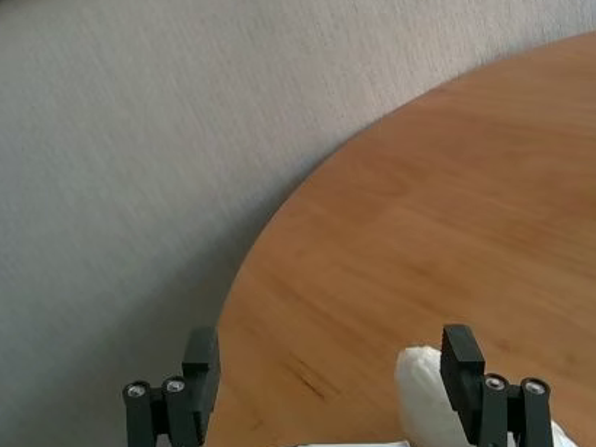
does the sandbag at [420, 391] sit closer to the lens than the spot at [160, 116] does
yes
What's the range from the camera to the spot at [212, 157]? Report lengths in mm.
518 mm
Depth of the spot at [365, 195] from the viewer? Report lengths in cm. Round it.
47 cm
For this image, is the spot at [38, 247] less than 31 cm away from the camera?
no
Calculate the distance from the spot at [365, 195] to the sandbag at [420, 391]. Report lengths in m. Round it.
0.24 m
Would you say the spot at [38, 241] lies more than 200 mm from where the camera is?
yes
